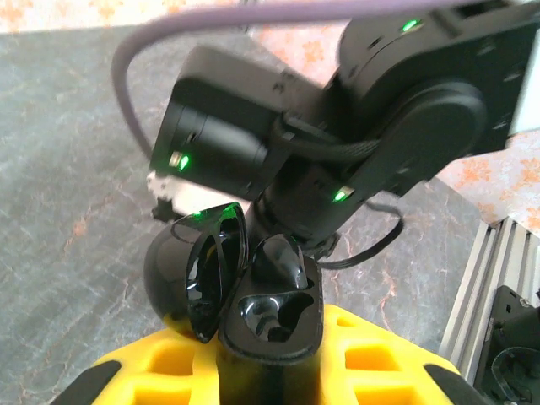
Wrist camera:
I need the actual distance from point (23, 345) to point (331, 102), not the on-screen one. 0.279 meters
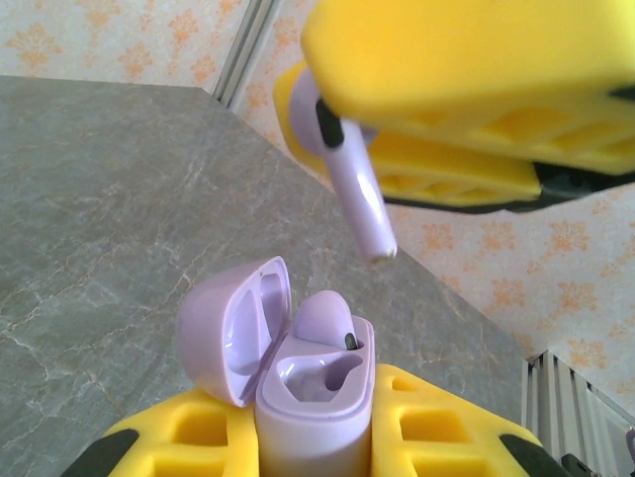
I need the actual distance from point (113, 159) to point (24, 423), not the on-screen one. 0.300 meters
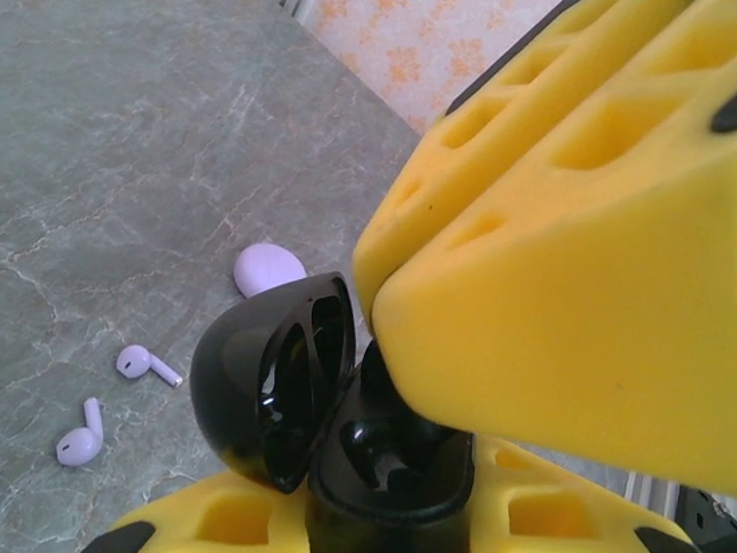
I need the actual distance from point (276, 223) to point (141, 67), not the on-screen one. 0.190 meters
